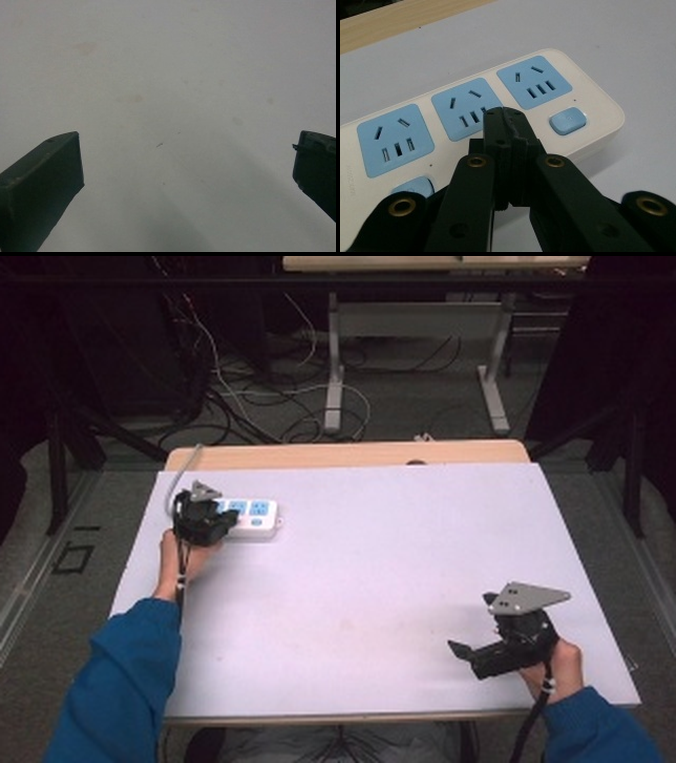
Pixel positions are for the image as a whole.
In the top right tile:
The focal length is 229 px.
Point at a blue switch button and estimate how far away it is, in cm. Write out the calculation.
Pixel: (567, 121)
Opposite edges: (562, 110), (572, 130)
Span in pixels = √((572 − 562)² + (130 − 110)²) = 22 px
Physical span ≈ 1.2 cm
Depth = focal length × physical span ÷ span in pixels = 229 × 1.2 ÷ 22 = 12.5 cm
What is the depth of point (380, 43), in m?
0.207
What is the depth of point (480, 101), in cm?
12.7
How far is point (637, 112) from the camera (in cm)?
15.4
